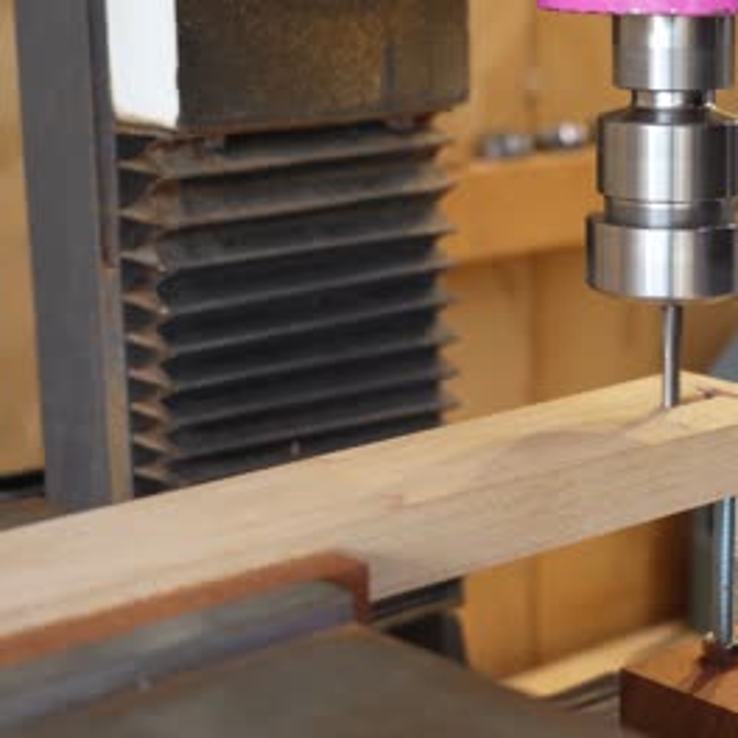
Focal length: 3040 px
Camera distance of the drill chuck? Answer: 1027 mm.
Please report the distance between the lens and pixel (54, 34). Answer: 1092 mm.
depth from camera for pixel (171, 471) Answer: 1110 mm.
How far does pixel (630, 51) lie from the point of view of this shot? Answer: 1030 mm.
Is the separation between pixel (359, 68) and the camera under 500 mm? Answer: Nope.
